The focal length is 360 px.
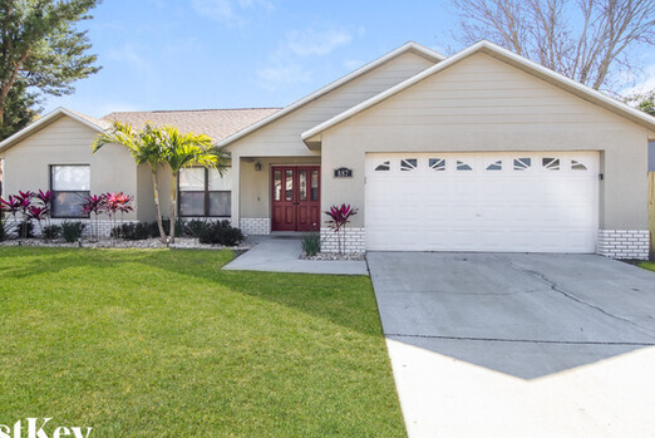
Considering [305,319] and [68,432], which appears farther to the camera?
[305,319]

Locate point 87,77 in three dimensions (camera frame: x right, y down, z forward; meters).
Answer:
(-9.14, -5.38, 13.01)

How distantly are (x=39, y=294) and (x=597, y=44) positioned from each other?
21.7 m

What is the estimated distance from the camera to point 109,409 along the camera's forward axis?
2482 mm

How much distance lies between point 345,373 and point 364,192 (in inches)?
232

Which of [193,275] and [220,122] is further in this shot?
[220,122]

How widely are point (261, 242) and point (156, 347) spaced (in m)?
7.07

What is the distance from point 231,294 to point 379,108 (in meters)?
5.56

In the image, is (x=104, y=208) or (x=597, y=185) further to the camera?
(x=104, y=208)

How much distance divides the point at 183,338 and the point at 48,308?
230 cm

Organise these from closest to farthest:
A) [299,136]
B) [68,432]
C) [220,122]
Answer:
[68,432]
[299,136]
[220,122]

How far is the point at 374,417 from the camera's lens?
99.2 inches

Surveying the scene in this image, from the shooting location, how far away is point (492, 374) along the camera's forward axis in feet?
10.6

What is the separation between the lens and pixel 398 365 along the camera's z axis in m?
3.29

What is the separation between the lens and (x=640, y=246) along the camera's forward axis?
8.28 meters

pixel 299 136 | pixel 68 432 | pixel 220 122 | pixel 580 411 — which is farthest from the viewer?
pixel 220 122

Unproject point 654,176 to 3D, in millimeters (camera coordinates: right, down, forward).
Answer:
(7259, -961, 8384)

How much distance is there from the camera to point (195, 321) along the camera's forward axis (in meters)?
4.18

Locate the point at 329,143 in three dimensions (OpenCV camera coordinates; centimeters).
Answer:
(2, -181, 855)

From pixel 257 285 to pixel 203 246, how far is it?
4.43 m

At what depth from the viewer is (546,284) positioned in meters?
6.15

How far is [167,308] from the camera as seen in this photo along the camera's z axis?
4640 millimetres

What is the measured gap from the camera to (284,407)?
2.59m
